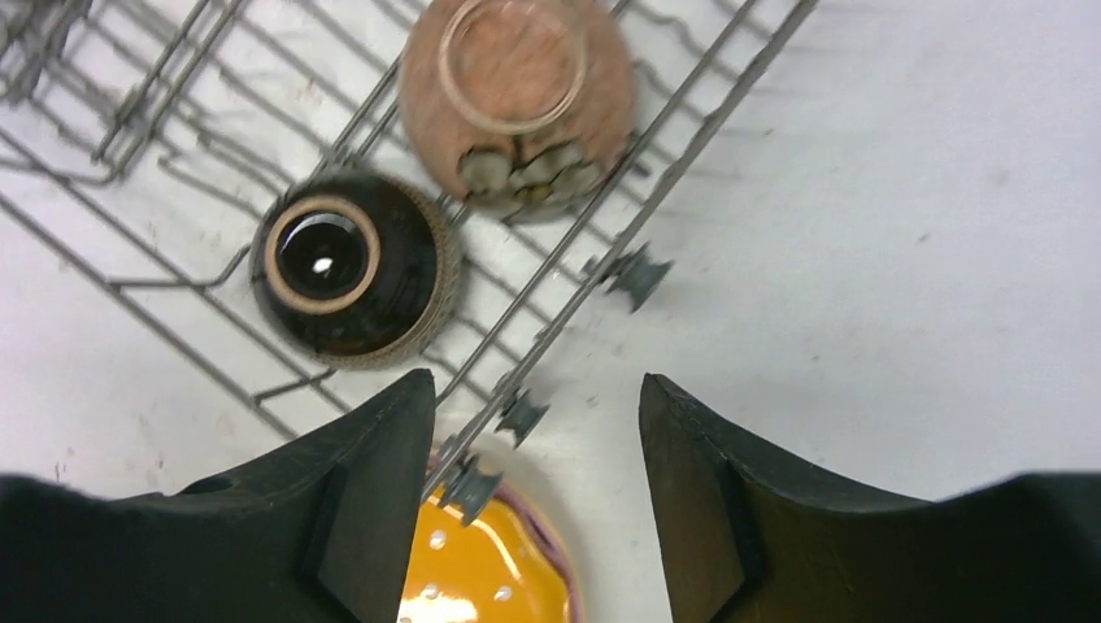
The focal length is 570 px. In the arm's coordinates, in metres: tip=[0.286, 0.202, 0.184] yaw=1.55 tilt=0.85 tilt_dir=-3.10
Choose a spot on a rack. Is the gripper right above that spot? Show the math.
Rack: pixel (246, 100)
Going straight down, the gripper lands at: (558, 336)
Error right in the picture ≈ -0.192 m
Error up in the picture ≈ 0.139 m
Picture right, in the arm's axes = (cos(yaw), sin(yaw)) = (cos(1.55), sin(1.55)) = (0.021, 1.000)
Picture up, in the arm's axes = (-sin(yaw), cos(yaw)) = (-1.000, 0.021)
Move = error right × picture right + error up × picture up = -0.192 × (0.021, 1.000) + 0.139 × (-1.000, 0.021) = (-0.143, -0.189) m
Goal = tip + move = (0.286, 0.202) + (-0.143, -0.189) = (0.143, 0.013) m
Distance to move = √((-0.143)² + (-0.189)²) = 0.237 m
Lined up (within 0.02 m)? 0.237 ≥ 0.02, so no
